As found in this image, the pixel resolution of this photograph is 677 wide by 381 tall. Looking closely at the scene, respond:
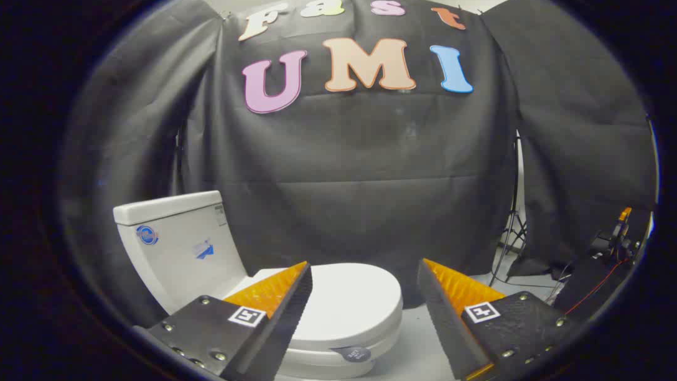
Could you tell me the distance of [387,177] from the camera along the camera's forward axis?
72.8 cm

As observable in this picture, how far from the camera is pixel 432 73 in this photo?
0.66 meters

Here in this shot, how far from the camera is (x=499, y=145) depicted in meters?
0.65

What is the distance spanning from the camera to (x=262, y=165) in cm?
79.8

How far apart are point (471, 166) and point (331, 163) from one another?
21.74 inches

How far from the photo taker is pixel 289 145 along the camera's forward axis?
30.69 inches

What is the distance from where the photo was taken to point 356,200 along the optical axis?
0.75 m

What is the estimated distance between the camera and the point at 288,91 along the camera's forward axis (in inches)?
29.79

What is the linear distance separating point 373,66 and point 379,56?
7.2 centimetres

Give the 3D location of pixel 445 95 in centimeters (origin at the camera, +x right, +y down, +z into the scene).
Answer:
(42.7, -45.6, 67.4)

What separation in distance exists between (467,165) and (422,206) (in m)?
0.27

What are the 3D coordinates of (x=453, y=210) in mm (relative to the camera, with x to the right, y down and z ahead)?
(441, 90, 697)

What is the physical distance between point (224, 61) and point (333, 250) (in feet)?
4.10

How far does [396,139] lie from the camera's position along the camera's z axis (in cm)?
71.9

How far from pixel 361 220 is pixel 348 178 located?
0.19 metres

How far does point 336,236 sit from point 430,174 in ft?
1.48

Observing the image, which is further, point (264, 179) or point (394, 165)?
point (264, 179)

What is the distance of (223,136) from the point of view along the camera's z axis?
80.0 centimetres

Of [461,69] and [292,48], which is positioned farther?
[292,48]

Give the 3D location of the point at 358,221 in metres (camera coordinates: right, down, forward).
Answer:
(0.074, 0.135, 0.751)
